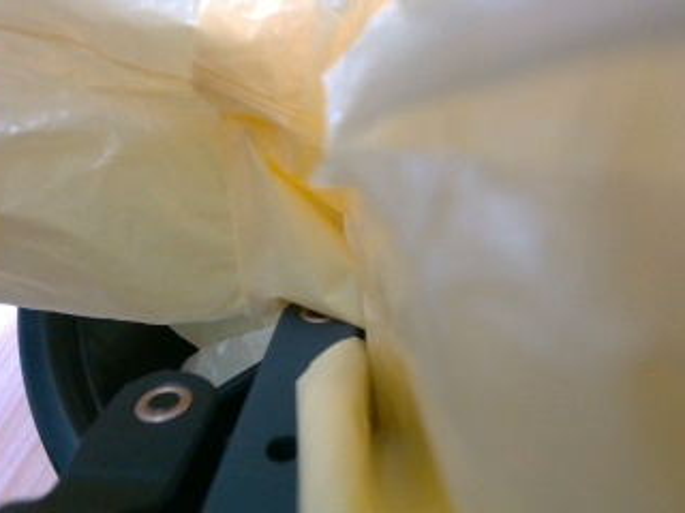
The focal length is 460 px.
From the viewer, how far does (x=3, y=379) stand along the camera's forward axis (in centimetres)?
39.3

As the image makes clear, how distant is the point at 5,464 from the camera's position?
0.356 meters

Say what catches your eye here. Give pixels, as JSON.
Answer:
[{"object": "bag", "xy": [568, 266]}]

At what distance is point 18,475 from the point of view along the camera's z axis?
1.155 feet

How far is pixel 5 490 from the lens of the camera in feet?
1.138
